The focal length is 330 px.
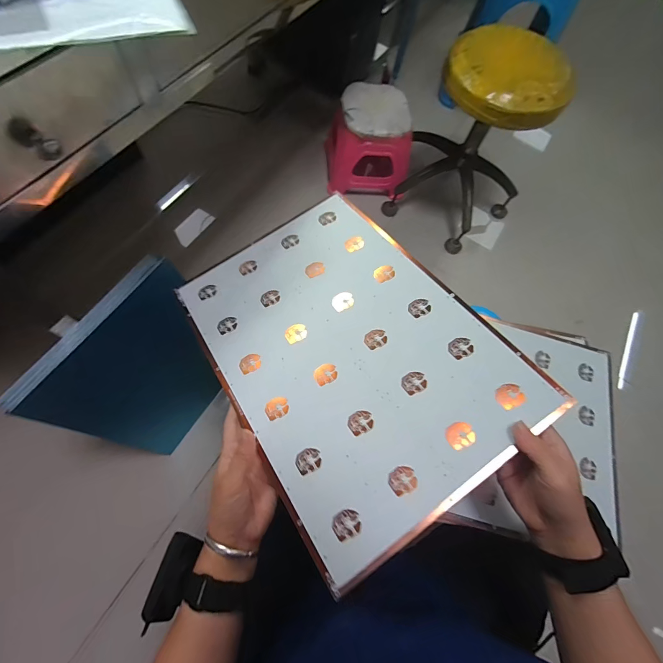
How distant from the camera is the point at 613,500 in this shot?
0.427m

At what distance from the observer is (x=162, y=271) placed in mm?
566

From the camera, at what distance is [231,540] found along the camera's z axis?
0.325 meters

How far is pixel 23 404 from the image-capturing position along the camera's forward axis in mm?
459

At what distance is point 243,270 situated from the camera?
0.477 meters

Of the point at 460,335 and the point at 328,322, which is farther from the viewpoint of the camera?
the point at 328,322

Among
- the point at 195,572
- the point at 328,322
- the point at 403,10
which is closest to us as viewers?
the point at 195,572

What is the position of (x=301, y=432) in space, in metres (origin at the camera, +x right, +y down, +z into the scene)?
(-0.032, 0.110, 0.359)

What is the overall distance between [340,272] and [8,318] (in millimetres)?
925

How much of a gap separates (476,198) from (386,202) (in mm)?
349

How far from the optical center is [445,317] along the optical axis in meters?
0.392

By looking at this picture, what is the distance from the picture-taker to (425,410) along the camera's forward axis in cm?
35.0

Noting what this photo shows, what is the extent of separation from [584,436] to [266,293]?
49.0cm

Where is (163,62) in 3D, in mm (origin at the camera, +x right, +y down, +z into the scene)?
(-207, -332, 408)

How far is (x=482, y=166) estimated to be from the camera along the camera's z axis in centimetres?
105.8

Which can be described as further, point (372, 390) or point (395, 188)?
point (395, 188)

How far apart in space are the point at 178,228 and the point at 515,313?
1.303m

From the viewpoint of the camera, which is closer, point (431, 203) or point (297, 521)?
point (297, 521)

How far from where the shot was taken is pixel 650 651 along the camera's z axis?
0.935 ft

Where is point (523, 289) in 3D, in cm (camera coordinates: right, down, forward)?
(76.4, -16.6, 131.3)

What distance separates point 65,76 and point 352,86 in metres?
0.887

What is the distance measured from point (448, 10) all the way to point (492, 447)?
2140mm

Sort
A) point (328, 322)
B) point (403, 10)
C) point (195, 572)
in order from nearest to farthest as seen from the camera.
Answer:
point (195, 572), point (328, 322), point (403, 10)
